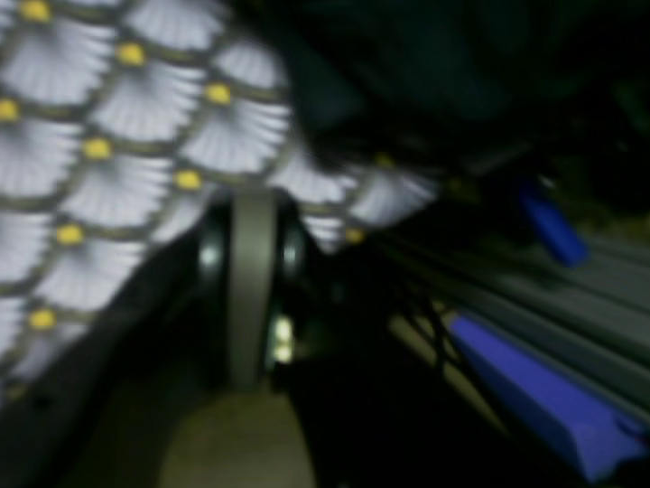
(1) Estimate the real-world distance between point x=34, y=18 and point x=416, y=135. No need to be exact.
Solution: around 4 inches
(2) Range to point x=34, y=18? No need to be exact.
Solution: around 5 inches
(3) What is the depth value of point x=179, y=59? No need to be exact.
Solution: around 5 inches
